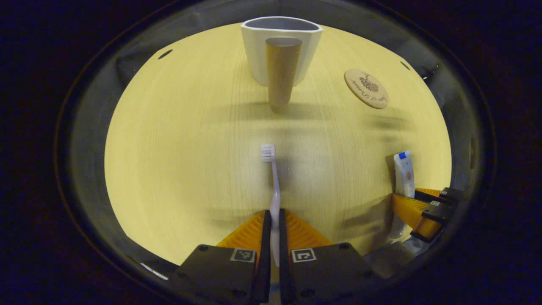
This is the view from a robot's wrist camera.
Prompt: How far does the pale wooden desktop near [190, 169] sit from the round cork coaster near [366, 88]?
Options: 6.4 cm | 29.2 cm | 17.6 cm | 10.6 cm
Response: 29.2 cm

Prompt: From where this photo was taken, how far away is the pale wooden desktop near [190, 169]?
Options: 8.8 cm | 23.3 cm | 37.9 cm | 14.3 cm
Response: 14.3 cm

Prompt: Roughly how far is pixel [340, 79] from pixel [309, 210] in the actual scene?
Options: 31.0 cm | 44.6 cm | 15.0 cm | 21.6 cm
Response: 21.6 cm

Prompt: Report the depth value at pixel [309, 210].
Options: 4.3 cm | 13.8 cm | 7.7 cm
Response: 13.8 cm

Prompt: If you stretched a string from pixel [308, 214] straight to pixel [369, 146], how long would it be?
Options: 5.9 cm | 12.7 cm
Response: 12.7 cm

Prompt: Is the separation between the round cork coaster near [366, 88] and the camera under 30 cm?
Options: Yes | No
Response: Yes

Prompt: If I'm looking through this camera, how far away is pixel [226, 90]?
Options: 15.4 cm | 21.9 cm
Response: 15.4 cm

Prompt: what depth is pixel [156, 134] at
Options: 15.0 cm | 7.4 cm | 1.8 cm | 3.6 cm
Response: 15.0 cm

